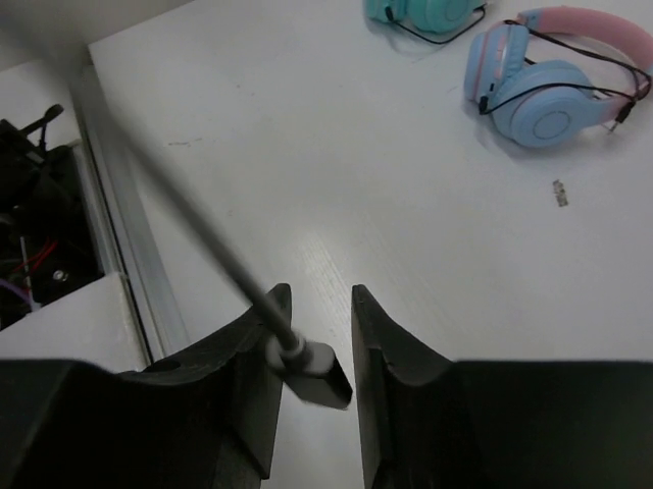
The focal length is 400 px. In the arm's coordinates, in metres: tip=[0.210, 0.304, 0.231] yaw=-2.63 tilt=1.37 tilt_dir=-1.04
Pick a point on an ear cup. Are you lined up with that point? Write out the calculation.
Ear cup: at (497, 51)
Going straight down, the gripper lands at: (358, 385)
Gap right in the picture ≈ 0.150 m
Gap up in the picture ≈ 0.300 m
Picture right, in the arm's axes = (cos(yaw), sin(yaw)) = (cos(-2.63), sin(-2.63)) = (-0.872, -0.490)
Picture up, in the arm's axes = (-sin(yaw), cos(yaw)) = (0.490, -0.872)
Move = gap right × picture right + gap up × picture up = 0.150 × (-0.872, -0.490) + 0.300 × (0.490, -0.872) = (0.016, -0.335) m
Target = tip + move = (0.210, 0.304) + (0.016, -0.335) = (0.226, -0.031) m
Distance to move = √(0.016² + (-0.335)²) = 0.335 m
Lined up (within 0.02 m)? 0.335 ≥ 0.02, so no
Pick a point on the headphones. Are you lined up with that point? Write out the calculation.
Headphones: at (541, 104)
Going straight down, the gripper lands at: (358, 385)
Gap right in the picture ≈ 0.178 m
Gap up in the picture ≈ 0.231 m
Picture right, in the arm's axes = (cos(yaw), sin(yaw)) = (cos(-2.63), sin(-2.63)) = (-0.872, -0.490)
Picture up, in the arm's axes = (-sin(yaw), cos(yaw)) = (0.490, -0.872)
Move = gap right × picture right + gap up × picture up = 0.178 × (-0.872, -0.490) + 0.231 × (0.490, -0.872) = (-0.042, -0.289) m
Target = tip + move = (0.210, 0.304) + (-0.042, -0.289) = (0.168, 0.015) m
Distance to move = √((-0.042)² + (-0.289)²) = 0.292 m
Lined up (within 0.02 m)? 0.292 ≥ 0.02, so no
